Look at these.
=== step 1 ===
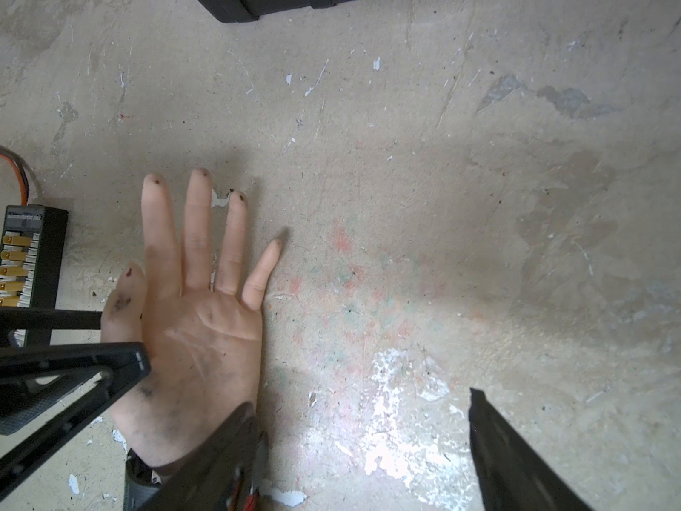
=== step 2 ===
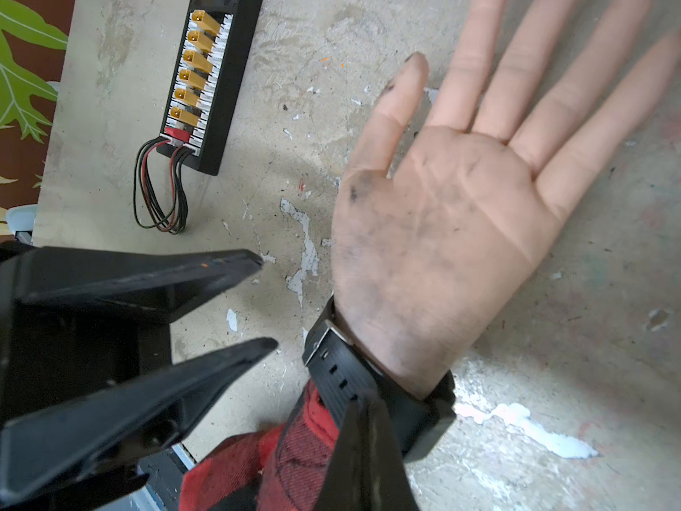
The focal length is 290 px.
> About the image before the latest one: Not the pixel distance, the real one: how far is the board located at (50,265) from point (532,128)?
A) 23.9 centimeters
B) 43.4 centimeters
B
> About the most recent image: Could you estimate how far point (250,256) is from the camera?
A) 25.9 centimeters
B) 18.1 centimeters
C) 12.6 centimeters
C
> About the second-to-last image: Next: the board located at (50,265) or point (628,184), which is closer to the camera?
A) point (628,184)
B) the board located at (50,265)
A
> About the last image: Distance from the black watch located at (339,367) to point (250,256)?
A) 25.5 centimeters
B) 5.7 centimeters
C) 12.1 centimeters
B
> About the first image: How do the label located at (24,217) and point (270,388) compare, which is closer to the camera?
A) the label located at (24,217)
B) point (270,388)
B
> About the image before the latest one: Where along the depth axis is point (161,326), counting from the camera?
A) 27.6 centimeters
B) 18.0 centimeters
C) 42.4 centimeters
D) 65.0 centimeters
B
